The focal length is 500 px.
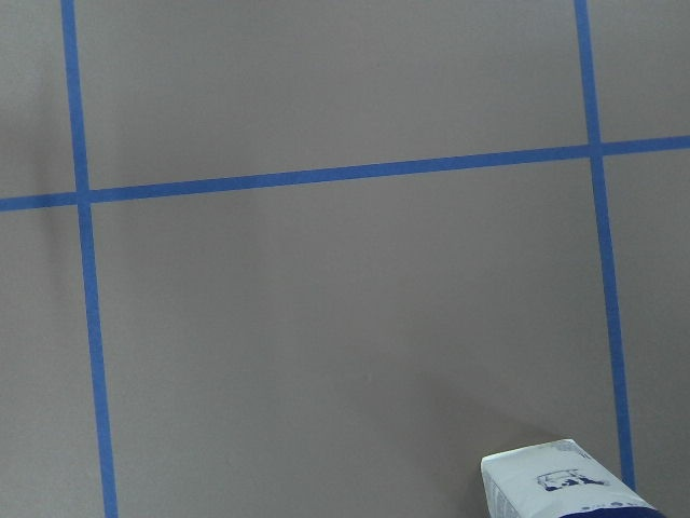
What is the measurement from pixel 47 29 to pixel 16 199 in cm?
13.5

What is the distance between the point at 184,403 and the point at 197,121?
219 mm

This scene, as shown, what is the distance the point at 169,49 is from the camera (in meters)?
0.392

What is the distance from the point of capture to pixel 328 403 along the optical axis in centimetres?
38.9

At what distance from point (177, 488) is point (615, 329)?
362mm

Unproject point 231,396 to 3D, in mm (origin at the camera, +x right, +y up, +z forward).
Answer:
(-88, -104, 388)

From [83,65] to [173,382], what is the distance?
257 mm

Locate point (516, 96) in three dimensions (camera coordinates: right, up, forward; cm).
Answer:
(13.5, 13.0, 39.5)

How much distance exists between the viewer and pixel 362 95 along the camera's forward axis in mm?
393

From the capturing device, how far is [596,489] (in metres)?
0.300

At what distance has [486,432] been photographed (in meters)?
0.390

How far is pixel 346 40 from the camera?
0.394 meters

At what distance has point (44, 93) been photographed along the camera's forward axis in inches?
15.37

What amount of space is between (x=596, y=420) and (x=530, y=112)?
0.809ft

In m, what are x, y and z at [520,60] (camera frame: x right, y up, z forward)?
(0.138, 0.159, 0.396)

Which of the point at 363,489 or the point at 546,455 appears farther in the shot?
the point at 363,489

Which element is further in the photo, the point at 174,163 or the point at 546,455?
the point at 174,163

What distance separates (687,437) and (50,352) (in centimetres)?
50.2

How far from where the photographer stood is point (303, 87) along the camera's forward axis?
393 mm

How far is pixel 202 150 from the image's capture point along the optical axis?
391 mm
